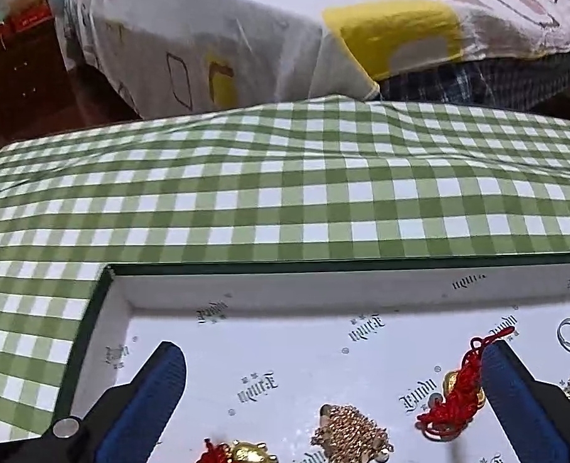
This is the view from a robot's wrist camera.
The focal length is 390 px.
Measure the red-tasselled gold charm seen at column 234, row 462 to the bed seen at column 334, row 13, straight line.
Answer: 15.8in or so.
How far into the scene is the surface at column 58, row 423, counting from the camera?
Answer: 2.8in.
What distance separates the wooden nightstand seen at column 21, row 69 from the camera?
Answer: Around 55.9in.
Give me the depth of the shallow white-lined box seen at column 397, row 273.
Answer: Looks like 6.6in.
Which is nearest the camera out of the red knot charm seen at column 454, row 402 and the bed seen at column 334, row 13?
Answer: The red knot charm is closer to the camera.
How far off is the red-tasselled gold charm seen at column 234, row 462 from whoever took this picture?
Answer: Around 5.2in.
If you stretched a string from the shallow white-lined box seen at column 397, row 273 straight to the surface at column 491, row 359, how long would it be?
Answer: Around 2.9in, point to point.
